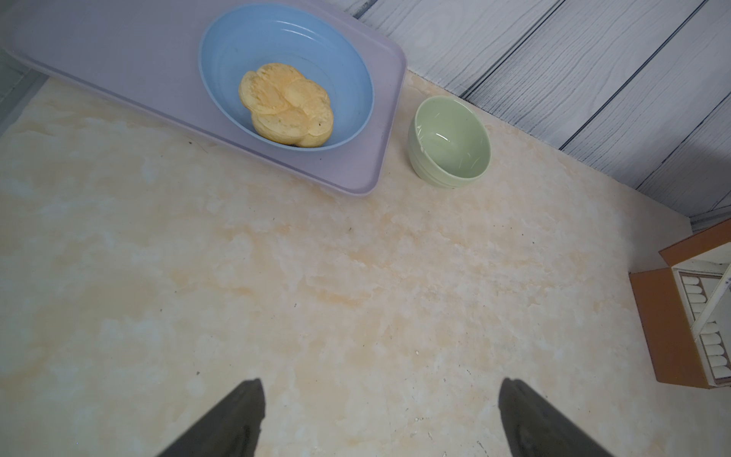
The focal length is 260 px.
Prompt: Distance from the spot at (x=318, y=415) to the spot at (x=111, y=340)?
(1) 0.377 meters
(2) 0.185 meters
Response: (2) 0.185 meters

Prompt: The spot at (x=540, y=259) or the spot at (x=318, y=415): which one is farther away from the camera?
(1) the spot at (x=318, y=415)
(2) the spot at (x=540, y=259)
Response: (2) the spot at (x=540, y=259)

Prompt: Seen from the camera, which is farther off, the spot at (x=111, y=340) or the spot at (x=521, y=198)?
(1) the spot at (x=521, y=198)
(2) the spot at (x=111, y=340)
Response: (1) the spot at (x=521, y=198)

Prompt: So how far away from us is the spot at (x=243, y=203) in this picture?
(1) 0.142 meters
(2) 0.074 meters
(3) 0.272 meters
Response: (3) 0.272 meters

